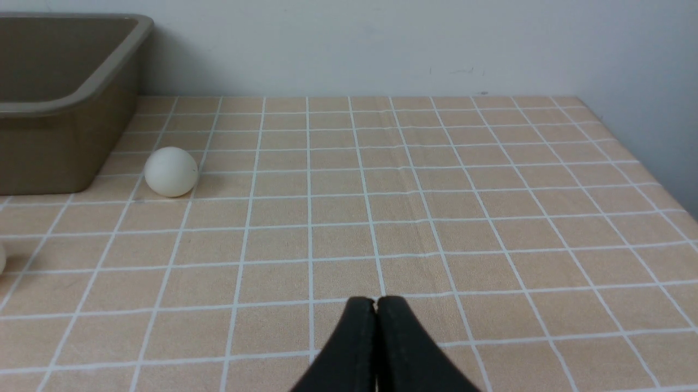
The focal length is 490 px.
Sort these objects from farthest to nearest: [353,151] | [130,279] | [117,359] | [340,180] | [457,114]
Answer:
[457,114], [353,151], [340,180], [130,279], [117,359]

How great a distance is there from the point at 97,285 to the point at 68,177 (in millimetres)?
119

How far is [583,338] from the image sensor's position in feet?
0.99

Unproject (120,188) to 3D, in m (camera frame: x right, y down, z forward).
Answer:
(-0.203, -0.014, 0.421)

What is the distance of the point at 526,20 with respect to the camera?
523mm

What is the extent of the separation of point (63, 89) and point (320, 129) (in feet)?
0.93

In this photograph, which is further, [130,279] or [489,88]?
[489,88]

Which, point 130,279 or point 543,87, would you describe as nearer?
point 130,279

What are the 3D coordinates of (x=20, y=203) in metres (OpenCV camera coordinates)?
(-0.274, -0.001, 0.401)

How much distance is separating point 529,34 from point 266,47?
283 millimetres

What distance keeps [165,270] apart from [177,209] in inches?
2.78

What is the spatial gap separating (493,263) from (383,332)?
0.27m

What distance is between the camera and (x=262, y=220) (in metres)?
0.39

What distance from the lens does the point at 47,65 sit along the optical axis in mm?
519

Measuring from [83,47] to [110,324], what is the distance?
0.34m

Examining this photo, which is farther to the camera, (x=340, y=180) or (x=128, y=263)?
(x=340, y=180)

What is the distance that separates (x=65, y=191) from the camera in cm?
41.3

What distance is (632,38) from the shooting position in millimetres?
536

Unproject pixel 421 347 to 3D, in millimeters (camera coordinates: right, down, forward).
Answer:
(11, 26, 89)

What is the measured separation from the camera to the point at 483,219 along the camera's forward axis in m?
0.39

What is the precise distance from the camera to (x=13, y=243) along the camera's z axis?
364 millimetres

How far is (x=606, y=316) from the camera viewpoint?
1.038 feet

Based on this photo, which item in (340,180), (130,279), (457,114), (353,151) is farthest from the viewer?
(457,114)
